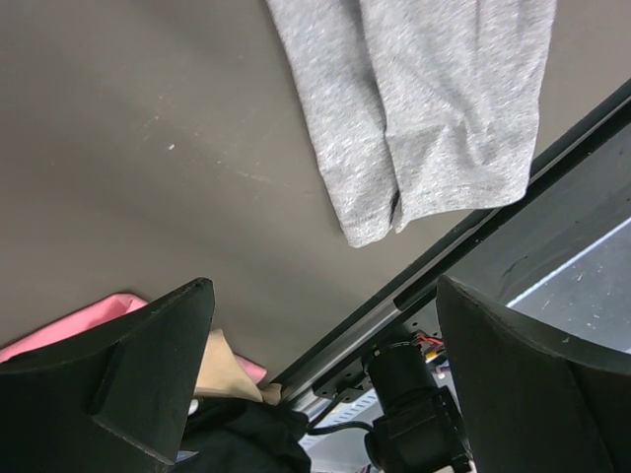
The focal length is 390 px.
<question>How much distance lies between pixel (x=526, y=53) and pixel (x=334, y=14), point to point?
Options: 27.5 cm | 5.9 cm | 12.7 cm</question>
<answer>12.7 cm</answer>
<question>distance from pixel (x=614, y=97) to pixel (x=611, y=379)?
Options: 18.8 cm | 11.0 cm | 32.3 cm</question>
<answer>32.3 cm</answer>
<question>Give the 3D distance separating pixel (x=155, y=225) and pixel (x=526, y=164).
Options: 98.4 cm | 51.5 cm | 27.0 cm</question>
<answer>27.0 cm</answer>
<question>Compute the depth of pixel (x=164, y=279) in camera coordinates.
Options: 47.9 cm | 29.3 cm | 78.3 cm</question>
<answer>29.3 cm</answer>
